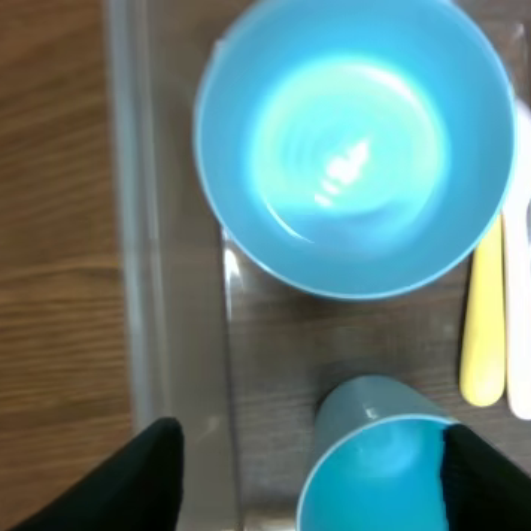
Tap the teal cup on its left side, camera view. Does the teal cup end up farther or closer, relative to the yellow spoon at (481, 336)?
closer
If the image is revealed gradually from the bottom up, which of the yellow spoon at (481, 336) or the teal cup appears first?
the teal cup
If a visual-servo error is the teal cup's pixel position minus the yellow spoon at (481, 336)'s, does the x part of that error point right or left?
left
Does dragging the white spoon at (527, 299) rightward take it away from the middle of the image?
yes
Which way should the gripper move sideways to bump into the white spoon at (527, 299), left or right, from the camera's view?
right
